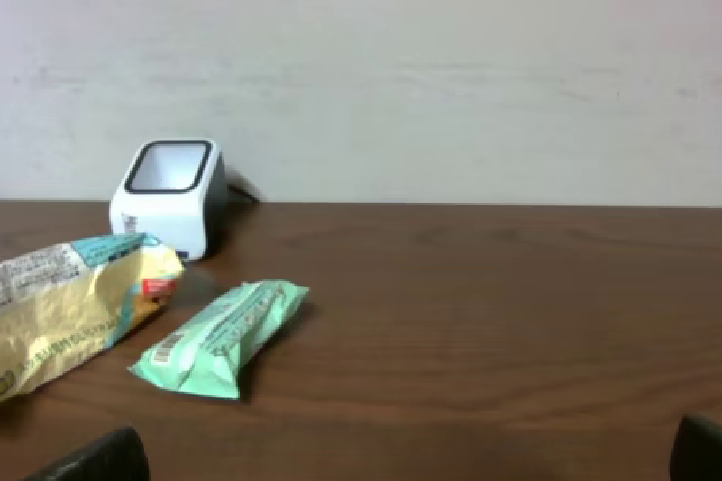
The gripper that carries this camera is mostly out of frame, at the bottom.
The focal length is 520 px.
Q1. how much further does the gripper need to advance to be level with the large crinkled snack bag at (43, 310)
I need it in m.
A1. Along the tool axis, the large crinkled snack bag at (43, 310) sits beyond the tool tip by 0.23 m.

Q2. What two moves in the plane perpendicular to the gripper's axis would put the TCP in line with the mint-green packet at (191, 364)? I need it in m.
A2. To center the mint-green packet at (191, 364) on the tool axis, the gripper moves 0.13 m to the left and 0.11 m down.

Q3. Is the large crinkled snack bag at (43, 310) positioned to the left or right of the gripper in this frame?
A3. From the hand's current position, the large crinkled snack bag at (43, 310) is to the left.

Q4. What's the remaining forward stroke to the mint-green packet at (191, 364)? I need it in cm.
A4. Along the tool axis, the mint-green packet at (191, 364) sits beyond the tool tip by 20 cm.

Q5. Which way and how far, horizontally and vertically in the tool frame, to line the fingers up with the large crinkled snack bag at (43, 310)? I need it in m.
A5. In the gripper's frame, pointing the fingers straight at the large crinkled snack bag at (43, 310) calls for a shift of 0.24 m to the left and 0.09 m down.

